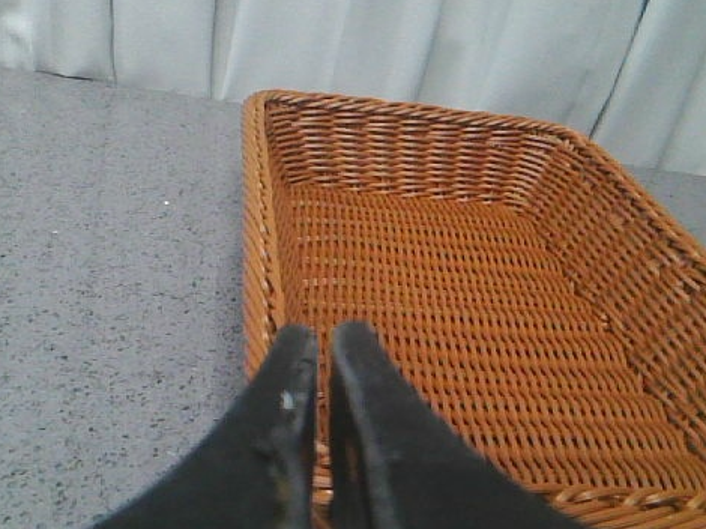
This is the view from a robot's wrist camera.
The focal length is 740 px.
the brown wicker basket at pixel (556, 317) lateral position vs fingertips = 0.132 m to the right
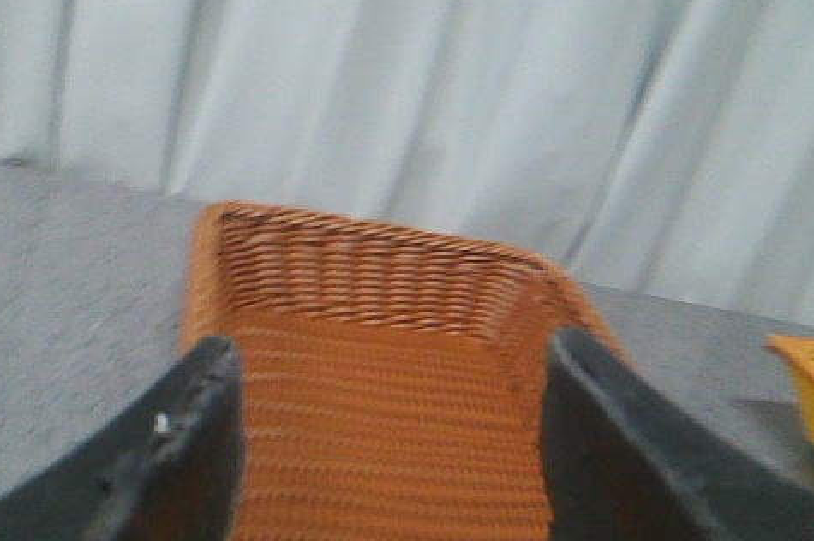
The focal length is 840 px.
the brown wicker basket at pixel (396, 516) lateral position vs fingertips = 0.005 m to the right
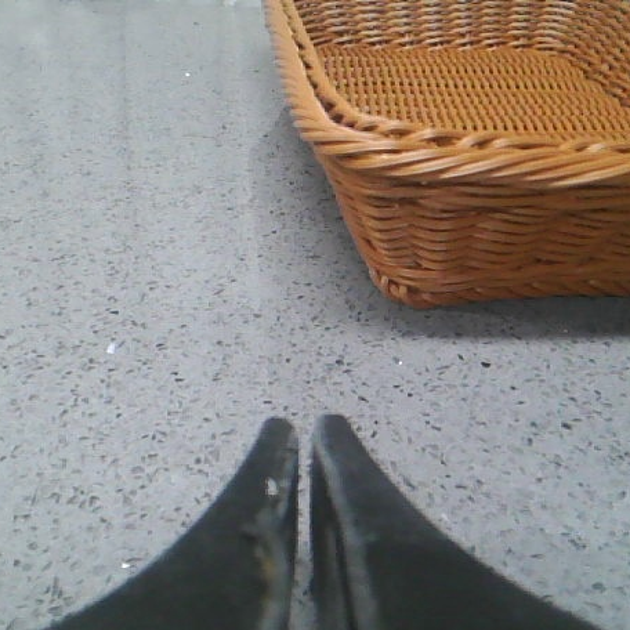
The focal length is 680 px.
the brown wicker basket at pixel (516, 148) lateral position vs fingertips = 0.055 m to the right
